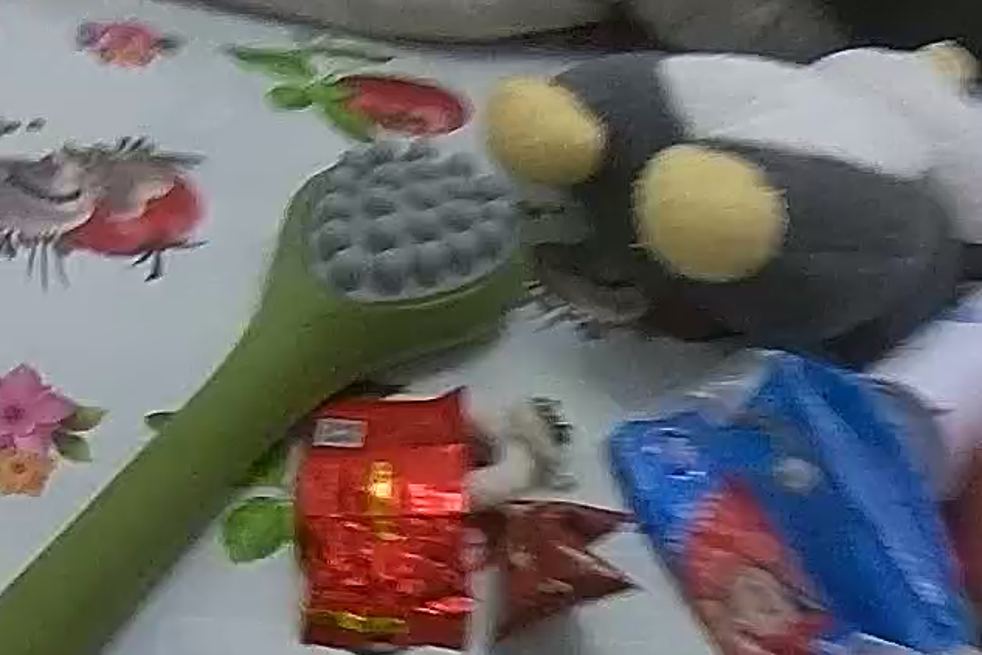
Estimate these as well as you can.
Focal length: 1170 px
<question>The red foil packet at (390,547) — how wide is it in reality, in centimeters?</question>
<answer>Approximately 5.6 cm</answer>
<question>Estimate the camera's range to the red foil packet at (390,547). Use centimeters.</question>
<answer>Approximately 36.5 cm</answer>
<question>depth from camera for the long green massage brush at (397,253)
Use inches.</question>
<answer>Approximately 16.4 in</answer>
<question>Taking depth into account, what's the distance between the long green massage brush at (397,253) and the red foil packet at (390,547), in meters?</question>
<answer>Approximately 0.118 m</answer>
